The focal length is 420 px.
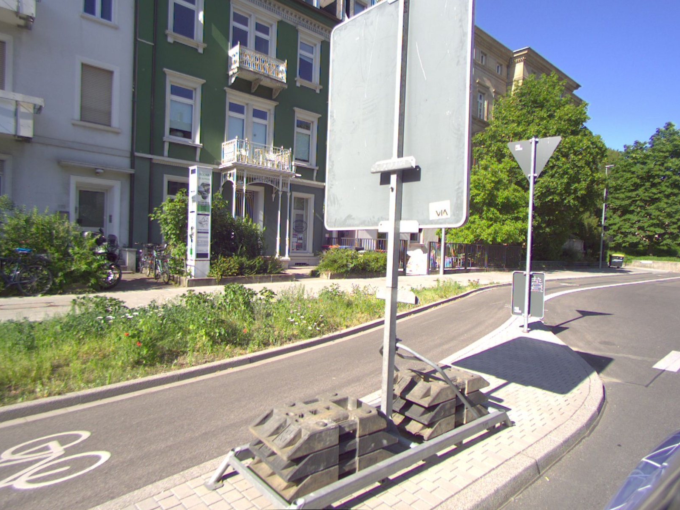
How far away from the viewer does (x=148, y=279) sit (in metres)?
12.8

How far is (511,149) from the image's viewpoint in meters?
25.9

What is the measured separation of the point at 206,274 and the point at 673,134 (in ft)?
175

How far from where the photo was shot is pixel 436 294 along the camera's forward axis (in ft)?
41.0

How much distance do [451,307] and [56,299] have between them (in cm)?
904

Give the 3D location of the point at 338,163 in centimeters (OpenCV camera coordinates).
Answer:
(-1, -71, 343)

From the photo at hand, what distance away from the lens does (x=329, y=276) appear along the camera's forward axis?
52.5 feet

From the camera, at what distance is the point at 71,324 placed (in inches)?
222

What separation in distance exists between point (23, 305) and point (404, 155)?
337 inches

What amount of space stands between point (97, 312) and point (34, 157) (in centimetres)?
970

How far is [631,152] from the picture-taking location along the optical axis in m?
48.7

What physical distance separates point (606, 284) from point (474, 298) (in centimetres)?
1192

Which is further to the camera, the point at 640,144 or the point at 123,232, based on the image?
the point at 640,144

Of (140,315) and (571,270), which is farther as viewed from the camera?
(571,270)

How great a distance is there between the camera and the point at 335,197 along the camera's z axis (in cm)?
338

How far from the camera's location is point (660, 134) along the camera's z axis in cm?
4722

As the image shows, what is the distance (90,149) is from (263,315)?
1115 cm

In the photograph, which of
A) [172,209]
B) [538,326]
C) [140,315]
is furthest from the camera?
[172,209]

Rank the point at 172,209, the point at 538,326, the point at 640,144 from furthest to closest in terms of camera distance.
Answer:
the point at 640,144
the point at 172,209
the point at 538,326

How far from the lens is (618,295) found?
1569cm

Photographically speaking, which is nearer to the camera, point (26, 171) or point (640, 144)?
point (26, 171)

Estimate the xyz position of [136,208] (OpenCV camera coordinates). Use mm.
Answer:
(-7601, -1681, 15316)

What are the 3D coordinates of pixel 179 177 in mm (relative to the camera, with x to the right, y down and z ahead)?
(-6416, -2998, 16475)
